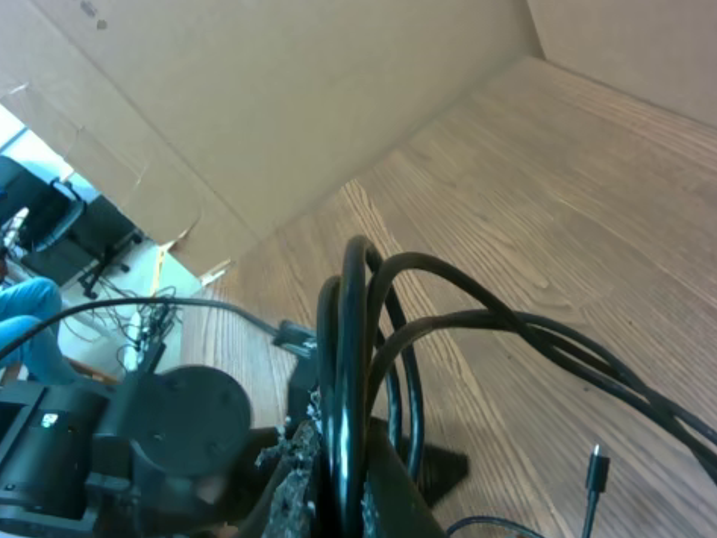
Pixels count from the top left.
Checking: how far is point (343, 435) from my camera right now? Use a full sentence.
From where the picture was taken, point (343, 435) is about 7.8 centimeters away.
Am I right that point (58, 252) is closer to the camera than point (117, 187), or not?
Nope.
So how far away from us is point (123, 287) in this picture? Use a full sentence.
As far as I can tell, point (123, 287) is 342.2 centimeters from the camera.
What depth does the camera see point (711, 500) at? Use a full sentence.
Looking through the camera, point (711, 500) is about 34.9 centimeters away.
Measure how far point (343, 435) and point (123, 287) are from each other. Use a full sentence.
Point (123, 287) lies at a distance from point (343, 435) of about 372.6 centimeters.
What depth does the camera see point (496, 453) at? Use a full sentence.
The distance between the camera and point (496, 453) comes out to 45.2 centimeters.
